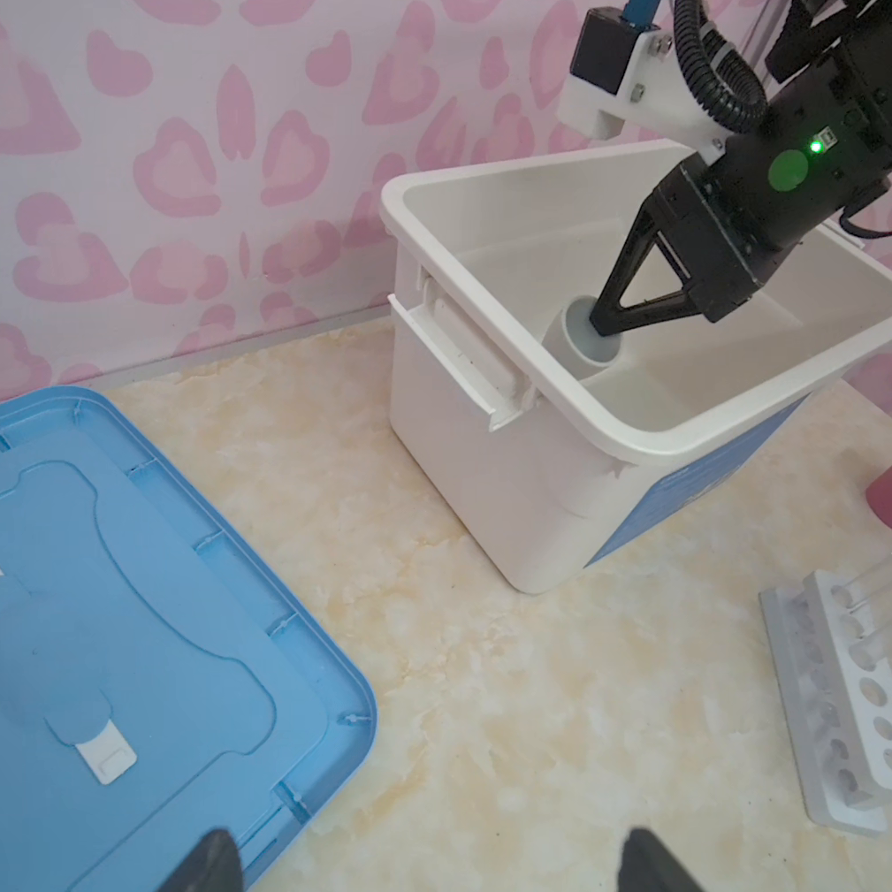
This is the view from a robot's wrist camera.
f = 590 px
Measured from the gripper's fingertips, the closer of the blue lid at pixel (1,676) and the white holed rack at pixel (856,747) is the blue lid.
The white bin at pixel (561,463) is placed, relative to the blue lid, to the right in this shot.
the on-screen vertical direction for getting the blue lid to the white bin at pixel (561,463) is up
